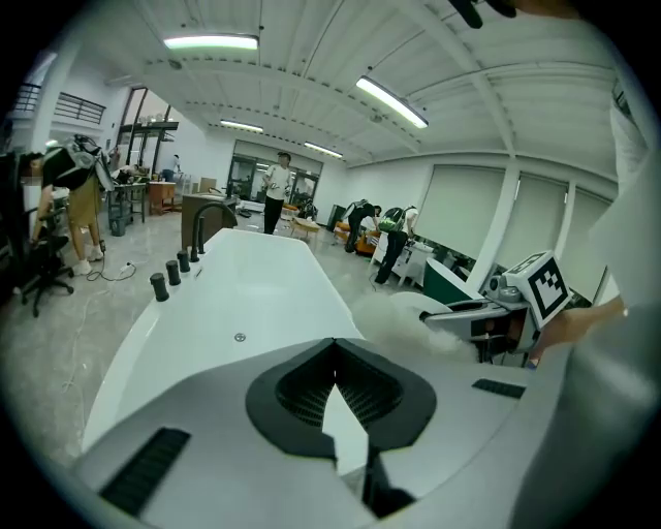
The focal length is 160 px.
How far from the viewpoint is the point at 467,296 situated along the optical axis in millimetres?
1447

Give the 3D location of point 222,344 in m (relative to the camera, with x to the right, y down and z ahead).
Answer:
(-0.598, 0.444, 0.699)

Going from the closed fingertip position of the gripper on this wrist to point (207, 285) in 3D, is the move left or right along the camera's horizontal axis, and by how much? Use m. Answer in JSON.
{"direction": "left", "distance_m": 0.655}

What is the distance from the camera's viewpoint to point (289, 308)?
1.132m

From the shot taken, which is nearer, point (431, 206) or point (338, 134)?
point (431, 206)

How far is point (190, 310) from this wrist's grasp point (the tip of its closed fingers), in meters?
0.707

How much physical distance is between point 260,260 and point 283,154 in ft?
7.471

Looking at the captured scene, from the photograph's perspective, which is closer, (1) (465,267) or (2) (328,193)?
(1) (465,267)

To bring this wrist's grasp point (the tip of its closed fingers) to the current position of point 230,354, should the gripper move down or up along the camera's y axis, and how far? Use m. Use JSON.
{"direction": "down", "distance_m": 0.426}

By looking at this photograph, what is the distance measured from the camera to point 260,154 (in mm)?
4410

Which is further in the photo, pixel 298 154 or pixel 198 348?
pixel 298 154

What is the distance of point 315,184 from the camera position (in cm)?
536.5

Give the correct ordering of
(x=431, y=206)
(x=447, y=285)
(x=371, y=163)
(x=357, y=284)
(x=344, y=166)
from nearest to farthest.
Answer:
(x=447, y=285), (x=357, y=284), (x=431, y=206), (x=371, y=163), (x=344, y=166)

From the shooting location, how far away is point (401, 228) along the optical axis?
6.921ft

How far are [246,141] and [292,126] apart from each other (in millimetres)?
1936

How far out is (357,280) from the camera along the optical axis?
2329 millimetres

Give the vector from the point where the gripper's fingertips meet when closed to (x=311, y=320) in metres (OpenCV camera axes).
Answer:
(-0.117, 0.257, 0.707)

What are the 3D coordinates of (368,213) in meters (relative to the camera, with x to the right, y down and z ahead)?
(0.793, -1.096, 3.227)

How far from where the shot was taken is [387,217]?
2.093 metres

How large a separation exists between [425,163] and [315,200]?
3841mm

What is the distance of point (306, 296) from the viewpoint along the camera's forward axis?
95.2 cm

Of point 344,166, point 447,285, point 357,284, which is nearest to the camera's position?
point 447,285

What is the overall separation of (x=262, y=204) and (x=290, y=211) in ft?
3.464

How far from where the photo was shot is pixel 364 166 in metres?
4.800

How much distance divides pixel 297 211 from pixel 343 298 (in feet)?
14.389

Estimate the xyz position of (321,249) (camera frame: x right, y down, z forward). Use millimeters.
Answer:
(-207, -310, 3294)

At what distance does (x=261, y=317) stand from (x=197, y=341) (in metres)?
0.462
